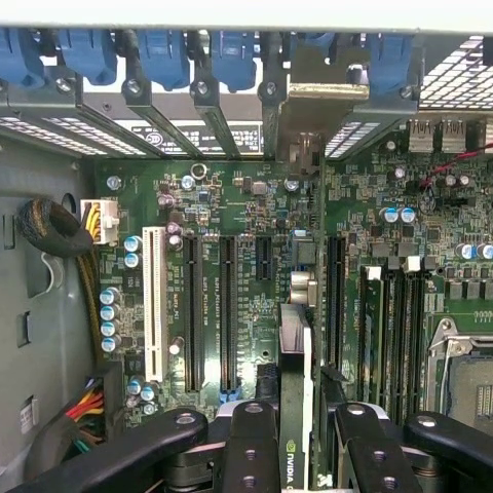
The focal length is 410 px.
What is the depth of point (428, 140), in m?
0.215
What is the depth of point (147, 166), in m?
0.228
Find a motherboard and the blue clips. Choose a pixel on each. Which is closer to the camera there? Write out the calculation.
Motherboard: pixel (413, 227), depth: about 23.4 cm
Blue clips: pixel (167, 52), depth: about 10.5 cm
Comparison: 10.5 < 23.4
Closer: blue clips
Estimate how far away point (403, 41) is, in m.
0.105
